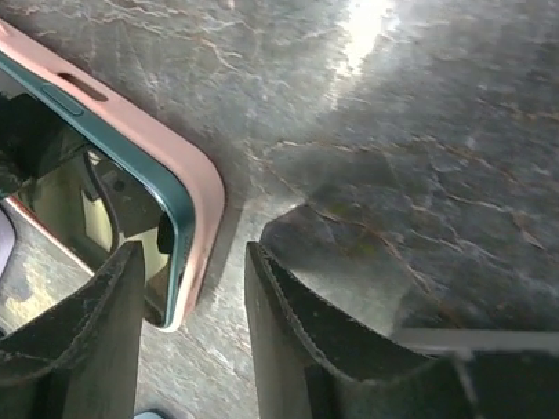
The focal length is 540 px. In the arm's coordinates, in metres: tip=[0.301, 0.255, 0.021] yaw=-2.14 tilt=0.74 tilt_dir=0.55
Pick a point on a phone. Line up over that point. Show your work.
Phone: at (118, 178)
Where the gripper would land: (196, 255)
Error right in the picture ≈ -0.024 m
Error up in the picture ≈ 0.018 m
Picture right, in the arm's axes = (cos(yaw), sin(yaw)) = (cos(-2.14), sin(-2.14)) = (-0.539, -0.842)
Picture up, in the arm's axes = (-sin(yaw), cos(yaw)) = (0.842, -0.539)
Move = error right · picture right + error up · picture up = -0.024 · (-0.539, -0.842) + 0.018 · (0.842, -0.539) = (0.028, 0.011) m
Goal = tip + move = (0.301, 0.255) + (0.028, 0.011) = (0.329, 0.266) m
Distance to move = √(0.028² + 0.011²) = 0.030 m
Lined up before moving (within 0.02 m)? 0.030 ≥ 0.02, so no
